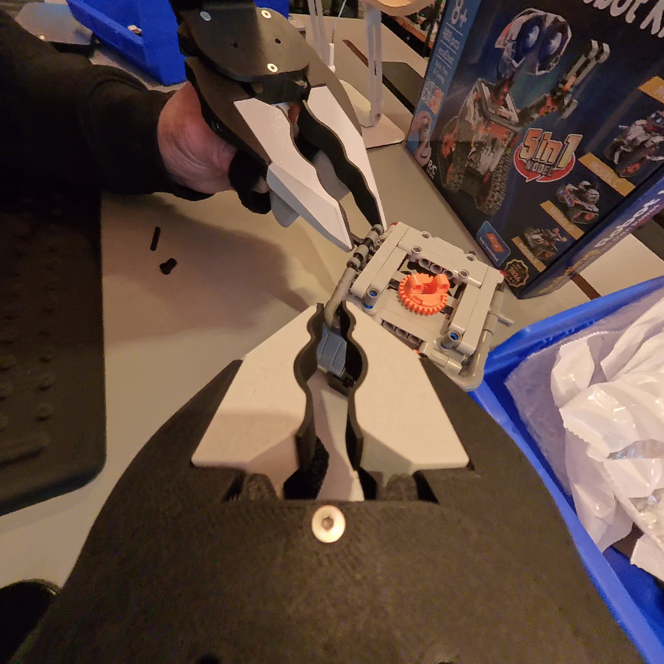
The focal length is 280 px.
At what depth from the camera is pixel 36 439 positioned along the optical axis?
17.3 centimetres

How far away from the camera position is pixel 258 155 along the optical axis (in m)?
0.155

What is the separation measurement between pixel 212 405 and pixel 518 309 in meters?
0.336

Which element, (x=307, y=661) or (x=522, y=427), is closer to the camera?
(x=307, y=661)

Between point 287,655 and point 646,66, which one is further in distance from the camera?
point 646,66

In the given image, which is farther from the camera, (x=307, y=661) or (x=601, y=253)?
(x=601, y=253)

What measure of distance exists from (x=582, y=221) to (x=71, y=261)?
0.443 metres

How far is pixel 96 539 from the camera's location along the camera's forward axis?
51mm

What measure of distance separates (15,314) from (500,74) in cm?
47.9

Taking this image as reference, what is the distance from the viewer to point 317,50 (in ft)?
1.486

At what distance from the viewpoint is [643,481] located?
0.149 metres

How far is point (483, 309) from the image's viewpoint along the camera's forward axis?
158 mm

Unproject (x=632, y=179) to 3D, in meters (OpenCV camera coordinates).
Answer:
(0.219, -0.111, 0.203)

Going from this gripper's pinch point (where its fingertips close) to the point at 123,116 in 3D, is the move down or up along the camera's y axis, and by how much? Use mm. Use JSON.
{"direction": "up", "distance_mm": 159}

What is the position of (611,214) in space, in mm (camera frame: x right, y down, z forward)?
(220, -93, 219)

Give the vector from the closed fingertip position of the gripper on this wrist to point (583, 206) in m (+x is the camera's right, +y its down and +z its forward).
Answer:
(0.212, -0.091, 0.083)

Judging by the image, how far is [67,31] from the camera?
1.498ft

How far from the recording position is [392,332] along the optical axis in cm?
15.9

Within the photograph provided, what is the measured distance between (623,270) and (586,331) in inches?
10.97

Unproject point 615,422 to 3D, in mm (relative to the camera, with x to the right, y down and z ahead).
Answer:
(154, 49, 152)

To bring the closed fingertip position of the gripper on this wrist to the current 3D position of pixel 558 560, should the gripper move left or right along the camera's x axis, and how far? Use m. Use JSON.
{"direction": "right", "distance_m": 0.039}

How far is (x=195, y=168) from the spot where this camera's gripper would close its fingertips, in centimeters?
17.2

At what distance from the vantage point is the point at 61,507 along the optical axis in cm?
17.2

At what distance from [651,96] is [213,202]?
38.1 cm

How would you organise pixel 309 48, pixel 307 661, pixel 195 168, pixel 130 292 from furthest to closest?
pixel 130 292, pixel 195 168, pixel 309 48, pixel 307 661

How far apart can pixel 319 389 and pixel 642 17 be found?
1.100 ft

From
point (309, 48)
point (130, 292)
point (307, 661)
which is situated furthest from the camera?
point (130, 292)
